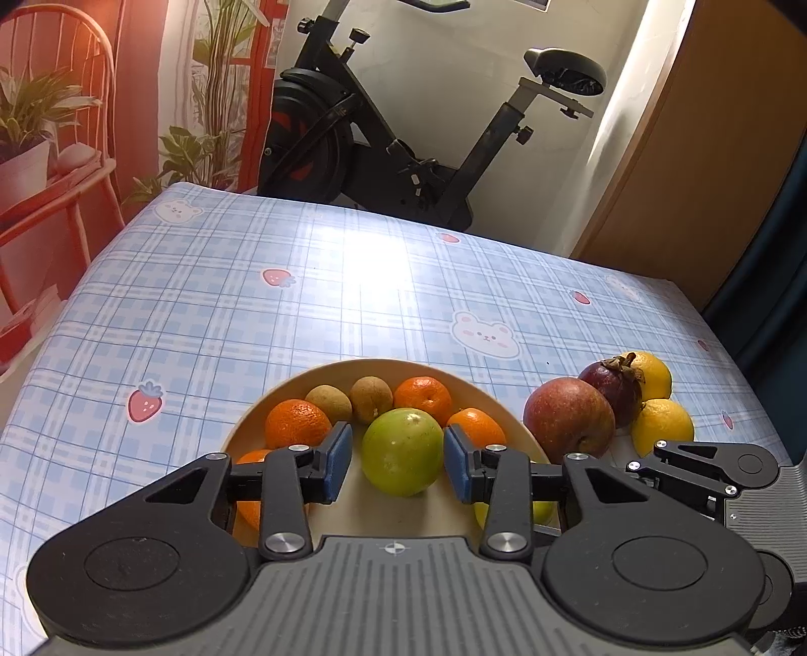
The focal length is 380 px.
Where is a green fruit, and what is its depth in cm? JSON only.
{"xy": [402, 445], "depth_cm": 16.5}
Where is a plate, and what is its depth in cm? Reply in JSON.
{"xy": [362, 508], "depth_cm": 19.0}
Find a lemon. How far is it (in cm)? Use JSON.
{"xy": [662, 420], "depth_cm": 23.7}
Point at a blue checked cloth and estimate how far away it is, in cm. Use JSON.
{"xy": [220, 294], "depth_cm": 28.0}
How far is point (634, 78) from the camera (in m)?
0.588
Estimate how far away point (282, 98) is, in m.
0.899
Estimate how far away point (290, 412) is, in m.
0.182
